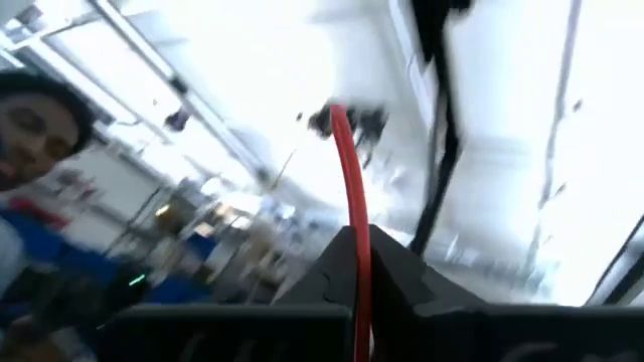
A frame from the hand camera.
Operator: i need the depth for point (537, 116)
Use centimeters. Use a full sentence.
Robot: The z-distance from the camera to point (537, 116) is 205.2 centimeters.
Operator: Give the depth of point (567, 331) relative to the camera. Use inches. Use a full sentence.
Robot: The camera sees point (567, 331) at a depth of 1.4 inches.
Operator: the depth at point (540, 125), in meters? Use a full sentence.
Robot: Relative to the camera, point (540, 125) sits at a depth of 2.092 meters.
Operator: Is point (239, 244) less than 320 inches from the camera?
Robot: Yes.
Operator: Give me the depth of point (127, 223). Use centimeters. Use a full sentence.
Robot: Measured from the camera, point (127, 223) is 278.0 centimeters away.
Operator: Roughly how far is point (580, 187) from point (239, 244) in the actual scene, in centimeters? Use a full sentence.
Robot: The estimated distance from point (239, 244) to point (580, 187) is 292.0 centimeters.
